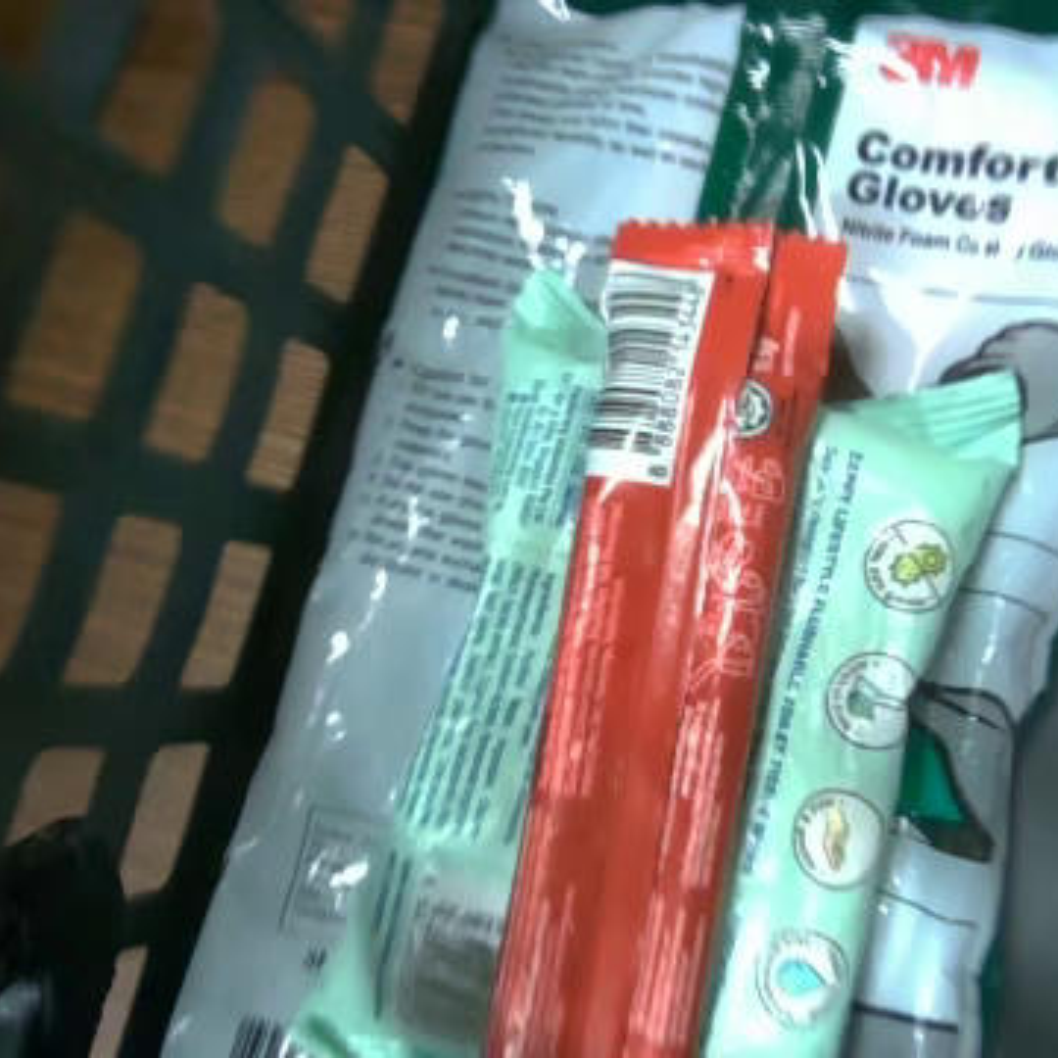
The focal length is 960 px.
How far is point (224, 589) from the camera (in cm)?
15.9
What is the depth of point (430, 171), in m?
0.181
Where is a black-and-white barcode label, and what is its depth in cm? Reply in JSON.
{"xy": [653, 304], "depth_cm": 13.3}
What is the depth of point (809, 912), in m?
0.126
